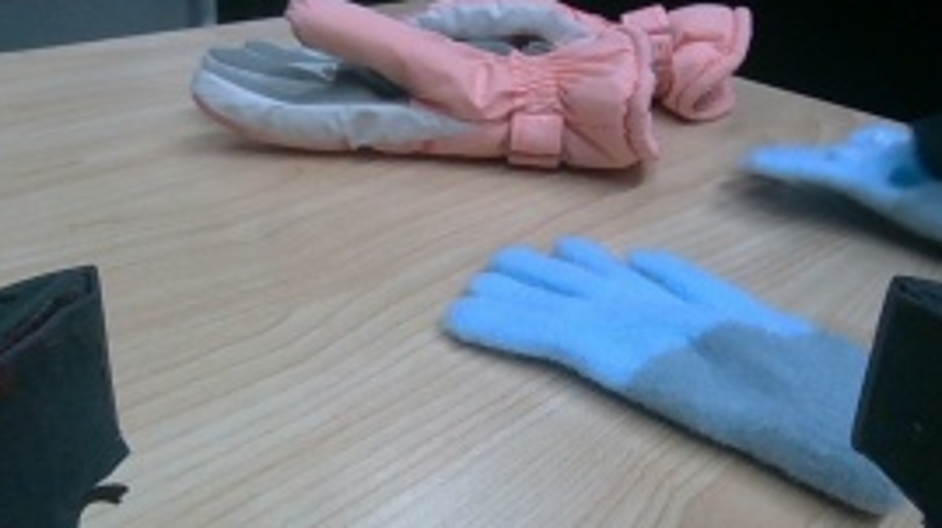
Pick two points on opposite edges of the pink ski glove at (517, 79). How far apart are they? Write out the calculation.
Physical span ≈ 27.6 cm
Endpoints: (203, 56), (730, 96)
Span in pixels = sqrt((730 - 203)^2 + (96 - 56)^2) = 529 px
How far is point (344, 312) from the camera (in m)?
0.23
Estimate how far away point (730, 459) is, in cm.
18.6
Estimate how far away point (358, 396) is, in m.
0.20
